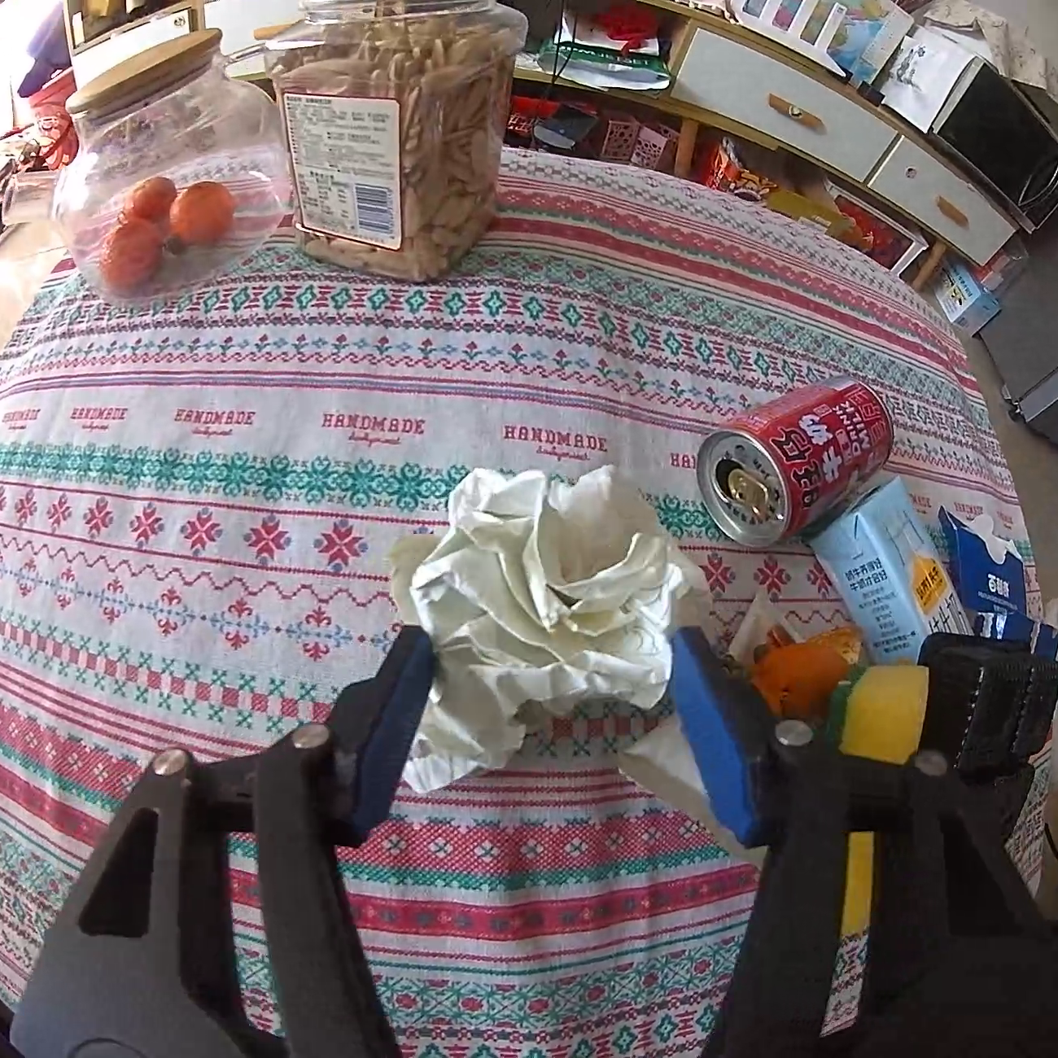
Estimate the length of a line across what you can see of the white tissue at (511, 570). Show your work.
True size ≈ 7.1 cm
Endpoints: (472, 472), (568, 711)
Size in the image = √((568 - 472)² + (711 - 472)²) = 258 px
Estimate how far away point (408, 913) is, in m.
0.12
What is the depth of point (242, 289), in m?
0.19
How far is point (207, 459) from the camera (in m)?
0.16
